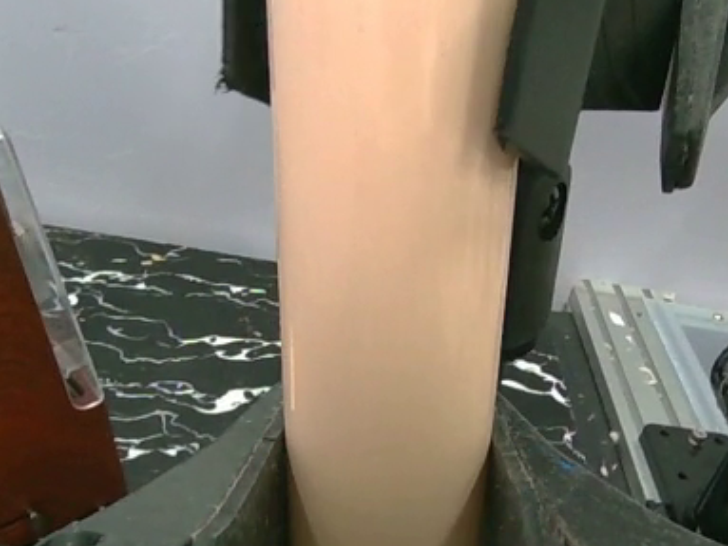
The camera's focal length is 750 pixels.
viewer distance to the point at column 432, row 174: 9.3 cm
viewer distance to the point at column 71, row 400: 34.9 cm
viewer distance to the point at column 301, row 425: 10.9 cm
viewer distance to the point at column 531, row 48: 8.9 cm
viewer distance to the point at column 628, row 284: 67.6 cm
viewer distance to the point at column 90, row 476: 37.4 cm
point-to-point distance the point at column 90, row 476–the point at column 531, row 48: 35.1 cm
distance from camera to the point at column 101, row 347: 49.8 cm
